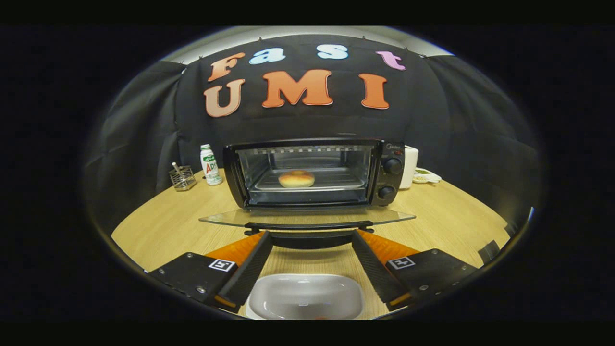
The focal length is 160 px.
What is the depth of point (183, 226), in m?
0.273
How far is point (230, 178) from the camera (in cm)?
30.4
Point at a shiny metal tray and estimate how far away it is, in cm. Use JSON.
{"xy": [346, 181], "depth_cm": 36.2}
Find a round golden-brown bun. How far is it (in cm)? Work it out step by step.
Position in the image: (296, 179)
Edges: (278, 180), (314, 178)
Size in the image = √((314 − 278)² + (180 − 178)²) = 36 px
Physical size ≈ 7.8 cm
Depth = focal length × physical size ÷ size in the image = 160 × 7.8 ÷ 36 = 34.7 cm
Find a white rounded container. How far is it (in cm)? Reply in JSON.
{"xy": [409, 165], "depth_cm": 40.8}
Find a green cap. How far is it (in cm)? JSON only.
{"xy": [205, 147], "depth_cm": 48.4}
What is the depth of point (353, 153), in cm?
40.0
